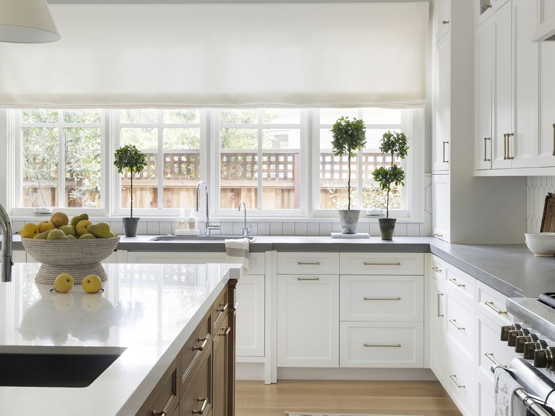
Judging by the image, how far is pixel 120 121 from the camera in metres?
4.51

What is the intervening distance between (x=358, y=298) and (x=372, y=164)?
3.78 feet

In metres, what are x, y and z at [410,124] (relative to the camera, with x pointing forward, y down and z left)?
(4.38, -0.62, -1.00)

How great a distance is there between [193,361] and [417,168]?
9.97ft

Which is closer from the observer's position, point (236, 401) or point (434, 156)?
point (236, 401)

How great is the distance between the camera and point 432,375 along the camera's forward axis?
3907 mm

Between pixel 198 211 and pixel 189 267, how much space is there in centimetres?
202

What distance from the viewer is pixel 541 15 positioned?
1819 millimetres

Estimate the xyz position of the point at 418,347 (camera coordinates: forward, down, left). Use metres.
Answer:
(3.77, 0.90, -0.91)

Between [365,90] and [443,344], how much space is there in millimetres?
1884

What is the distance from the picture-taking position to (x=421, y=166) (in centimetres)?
436

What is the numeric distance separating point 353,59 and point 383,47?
9.0 inches

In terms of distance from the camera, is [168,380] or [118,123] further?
[118,123]

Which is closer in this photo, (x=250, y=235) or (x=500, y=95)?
(x=500, y=95)

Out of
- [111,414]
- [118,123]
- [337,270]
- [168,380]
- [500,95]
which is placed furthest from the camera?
[118,123]

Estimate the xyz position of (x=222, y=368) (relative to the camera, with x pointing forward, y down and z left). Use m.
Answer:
(2.39, 0.65, 0.23)

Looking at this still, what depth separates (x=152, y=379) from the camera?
1147mm

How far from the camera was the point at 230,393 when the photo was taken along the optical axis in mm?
2592

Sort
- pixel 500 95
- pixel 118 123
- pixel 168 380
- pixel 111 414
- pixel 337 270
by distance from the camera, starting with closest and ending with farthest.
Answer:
1. pixel 111 414
2. pixel 168 380
3. pixel 500 95
4. pixel 337 270
5. pixel 118 123

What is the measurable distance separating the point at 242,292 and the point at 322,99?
1.53m

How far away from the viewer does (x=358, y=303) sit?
148 inches

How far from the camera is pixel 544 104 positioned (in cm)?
264

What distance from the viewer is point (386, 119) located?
442cm
